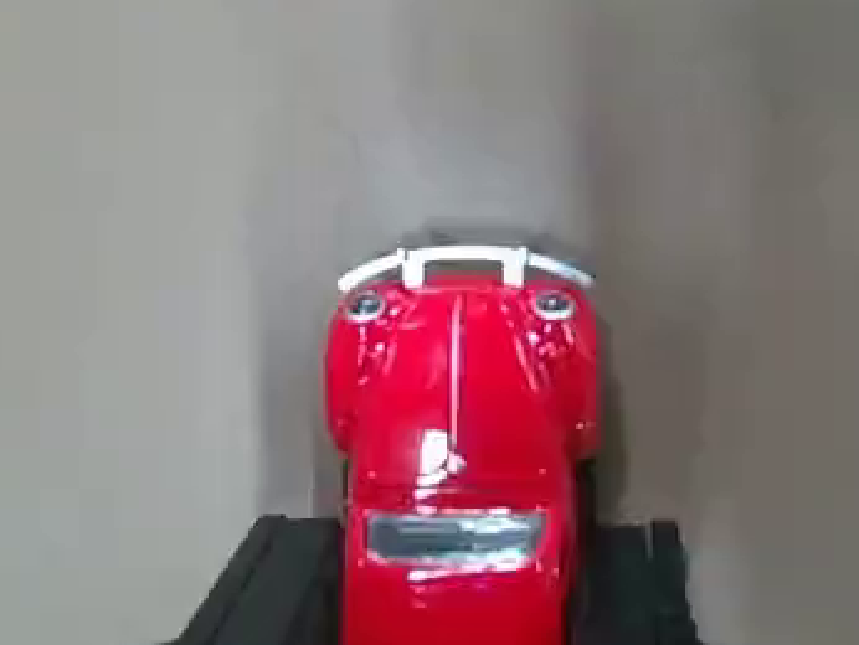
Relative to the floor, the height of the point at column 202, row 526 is 0.0 in.
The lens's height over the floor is 6.7 in.
